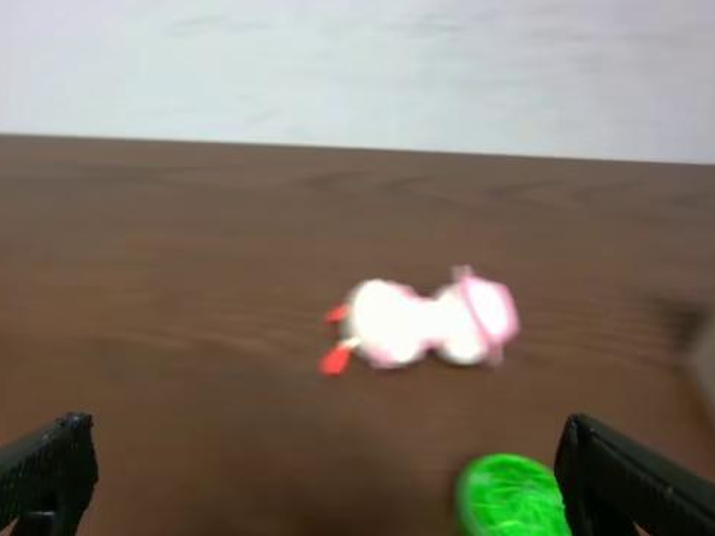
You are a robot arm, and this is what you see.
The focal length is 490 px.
Q: What's the z-distance of the spot at (528, 439) from the camera?
A. 1.986 metres
B. 0.287 metres
C. 0.547 metres
D. 1.042 metres
A: B. 0.287 metres
Q: Quick one: the spot at (91, 215) nearer the lens than the spot at (70, 70)?
A. Yes
B. No
A: A. Yes
Q: If you measured from the camera, would the spot at (276, 353) or the spot at (186, 249) be closer?
A. the spot at (186, 249)
B. the spot at (276, 353)
A: B. the spot at (276, 353)
Q: the camera and the spot at (27, 194) less than 0.3 metres apart?
A. No
B. Yes
A: A. No
Q: Q: distance between the spot at (70, 70) and the spot at (528, 439)?
A. 0.291 metres
B. 0.599 metres
A: B. 0.599 metres
Q: For this image, is the spot at (368, 200) less than 1 metre away from the camera?
A. No
B. Yes
A: B. Yes
Q: Give me the direct distance from the spot at (368, 200) to the spot at (91, 215).
A. 0.152 metres
B. 0.273 metres
A: B. 0.273 metres
